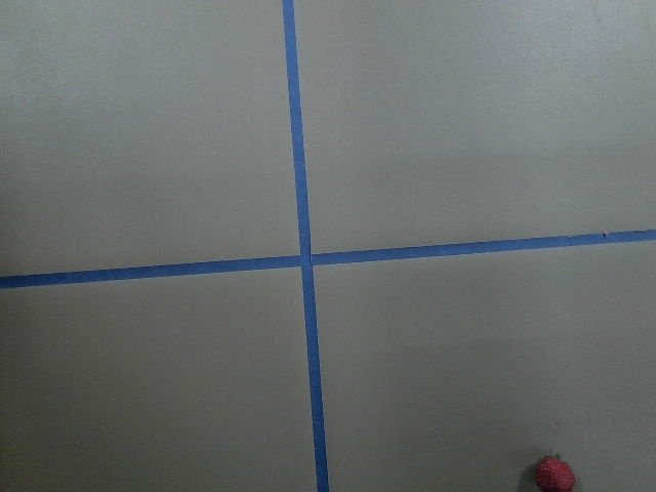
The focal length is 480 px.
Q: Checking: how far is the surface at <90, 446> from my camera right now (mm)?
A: Around 410 mm.
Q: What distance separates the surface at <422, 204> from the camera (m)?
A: Around 0.423 m.
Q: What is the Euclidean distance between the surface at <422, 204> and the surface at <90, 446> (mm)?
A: Around 357 mm.
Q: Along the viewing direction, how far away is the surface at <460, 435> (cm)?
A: Around 41.4 cm.
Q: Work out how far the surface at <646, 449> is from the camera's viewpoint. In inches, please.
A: Around 16.4 in.
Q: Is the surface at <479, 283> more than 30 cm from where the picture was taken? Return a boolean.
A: True
